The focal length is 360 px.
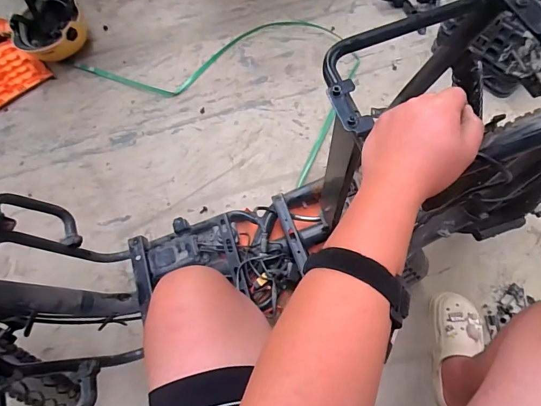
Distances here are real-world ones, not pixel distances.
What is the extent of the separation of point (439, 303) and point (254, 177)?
0.609m

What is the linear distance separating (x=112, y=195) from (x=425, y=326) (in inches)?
37.03

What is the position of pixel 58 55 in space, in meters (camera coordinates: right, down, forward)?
(-0.735, -0.514, 1.311)

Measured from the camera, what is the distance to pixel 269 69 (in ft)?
4.174

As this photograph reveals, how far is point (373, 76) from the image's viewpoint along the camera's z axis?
1218 millimetres

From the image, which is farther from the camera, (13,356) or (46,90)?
(46,90)

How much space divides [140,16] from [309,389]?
1.545 metres

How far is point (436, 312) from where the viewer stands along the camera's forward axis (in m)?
0.847

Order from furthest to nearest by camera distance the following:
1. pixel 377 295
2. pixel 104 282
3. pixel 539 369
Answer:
1. pixel 104 282
2. pixel 539 369
3. pixel 377 295

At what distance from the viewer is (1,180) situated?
3.708 ft

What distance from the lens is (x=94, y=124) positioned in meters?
1.215

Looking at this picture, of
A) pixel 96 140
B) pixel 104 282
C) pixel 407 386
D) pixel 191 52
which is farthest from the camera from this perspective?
pixel 191 52

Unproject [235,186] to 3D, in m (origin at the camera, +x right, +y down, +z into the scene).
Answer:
(-0.102, -0.048, 1.081)

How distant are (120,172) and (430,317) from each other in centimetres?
96.6

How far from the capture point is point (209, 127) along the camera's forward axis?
1185mm

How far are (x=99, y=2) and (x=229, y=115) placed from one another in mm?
781

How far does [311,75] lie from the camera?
49.70 inches

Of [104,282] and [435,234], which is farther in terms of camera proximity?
[104,282]

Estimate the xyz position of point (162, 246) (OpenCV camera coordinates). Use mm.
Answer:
(-214, 86, 738)

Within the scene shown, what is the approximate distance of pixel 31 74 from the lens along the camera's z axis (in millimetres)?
1329

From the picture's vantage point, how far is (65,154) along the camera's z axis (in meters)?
1.164

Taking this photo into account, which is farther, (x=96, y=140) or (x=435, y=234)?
(x=96, y=140)

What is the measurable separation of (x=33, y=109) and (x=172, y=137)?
0.491 metres
